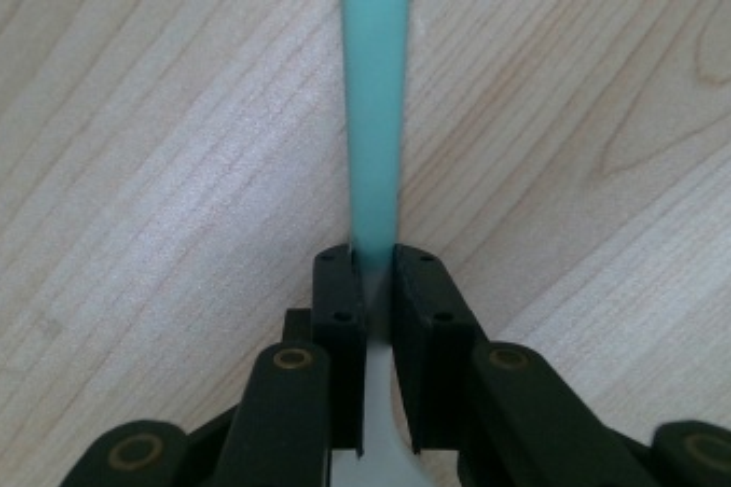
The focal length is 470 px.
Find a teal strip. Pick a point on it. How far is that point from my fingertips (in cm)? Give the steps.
Where the fingertips would meet: at (368, 285), depth ≈ 11.2 cm
Teal strip: at (371, 162), depth ≈ 10.0 cm
Ahead = object depth - fingertip depth = 10.0 - 11.2 = -1.2 cm
Right of the fingertips ≈ 0.0 cm
Down from the fingertips ≈ -2.7 cm
Straight-line distance = √(ahead² + right² + down²) = √((-1.2)² + 0.0² + (-2.7)²) = 3.0 cm
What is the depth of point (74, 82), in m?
0.10
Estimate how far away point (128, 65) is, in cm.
10.1
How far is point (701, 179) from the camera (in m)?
0.10
